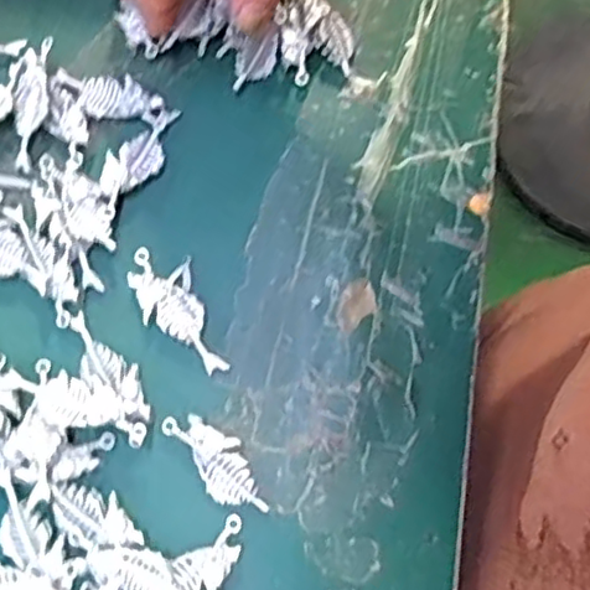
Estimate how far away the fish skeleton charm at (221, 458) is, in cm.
28.1
